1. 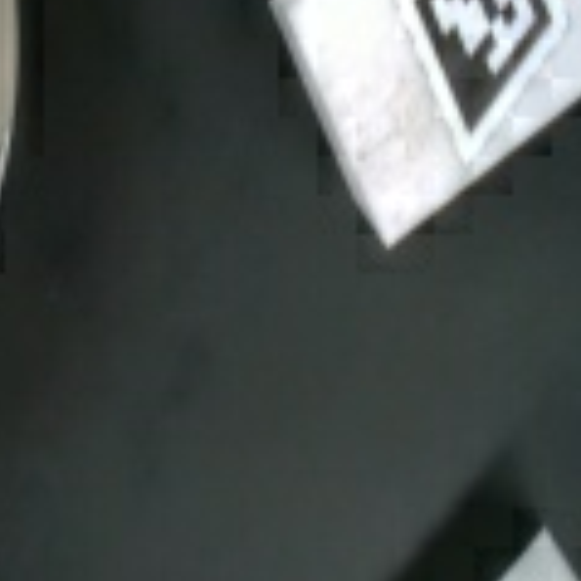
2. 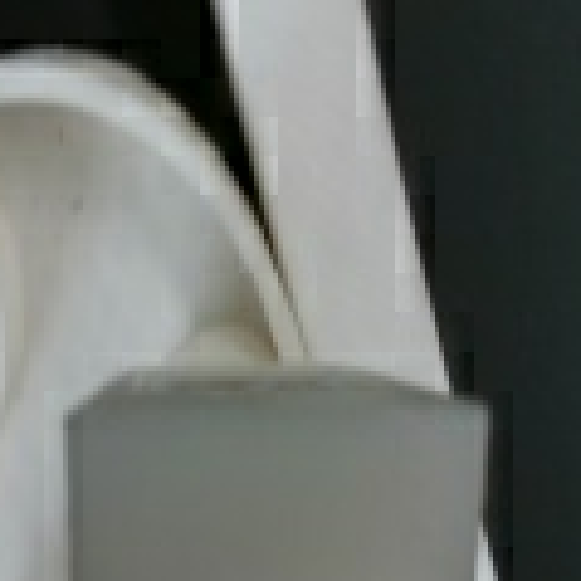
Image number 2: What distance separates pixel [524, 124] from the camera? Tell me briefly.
Close to 0.163 m.

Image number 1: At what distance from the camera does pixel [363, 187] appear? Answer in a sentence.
It's about 0.163 m away.

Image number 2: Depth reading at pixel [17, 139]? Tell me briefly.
0.135 m or so.

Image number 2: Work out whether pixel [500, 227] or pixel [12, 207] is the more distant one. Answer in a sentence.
Pixel [500, 227] sits farther back.

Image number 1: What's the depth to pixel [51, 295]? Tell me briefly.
0.193 m from the camera.

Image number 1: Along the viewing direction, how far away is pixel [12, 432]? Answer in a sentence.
Pixel [12, 432] sits about 0.196 m away.

